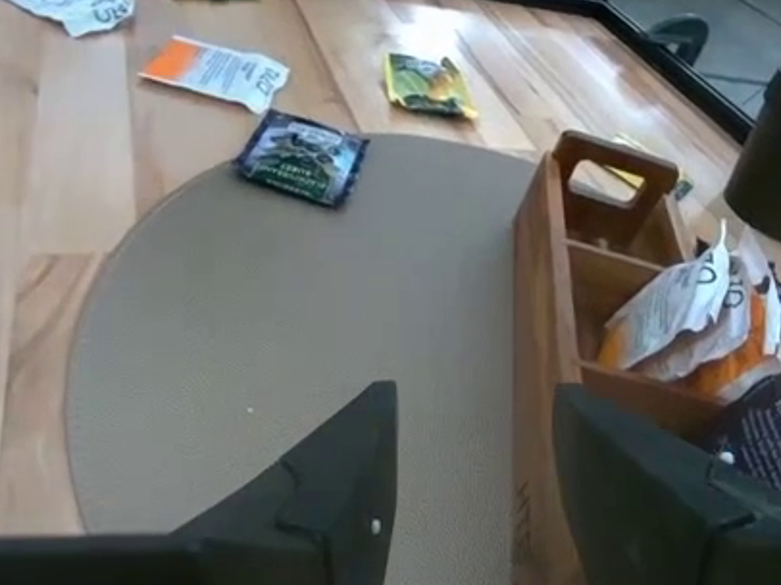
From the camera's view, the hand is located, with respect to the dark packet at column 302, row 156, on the right.
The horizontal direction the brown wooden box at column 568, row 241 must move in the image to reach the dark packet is left.
